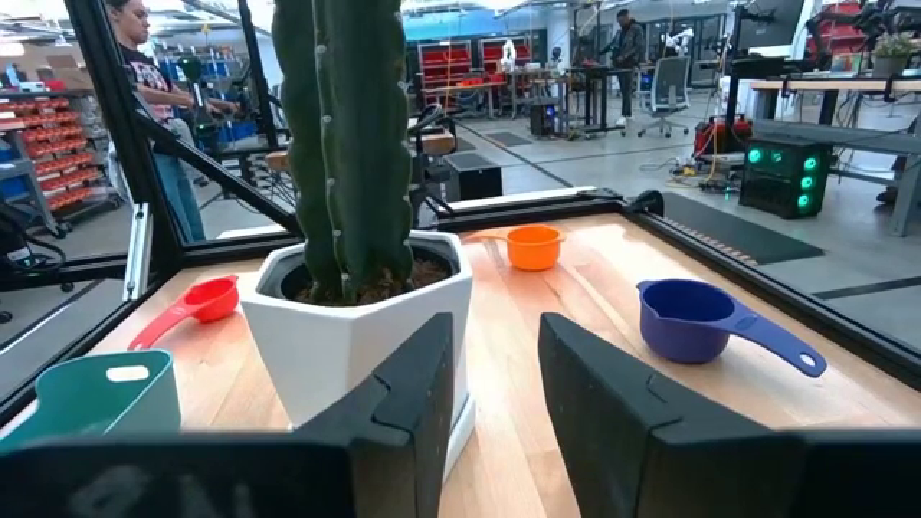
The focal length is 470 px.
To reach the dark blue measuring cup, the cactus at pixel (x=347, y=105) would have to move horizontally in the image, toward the right.
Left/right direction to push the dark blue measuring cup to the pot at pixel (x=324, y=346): left.
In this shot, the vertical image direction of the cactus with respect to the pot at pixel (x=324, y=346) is up.
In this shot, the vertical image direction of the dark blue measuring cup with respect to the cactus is down.
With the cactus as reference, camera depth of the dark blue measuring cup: farther.
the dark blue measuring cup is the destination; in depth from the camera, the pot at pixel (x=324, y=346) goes farther
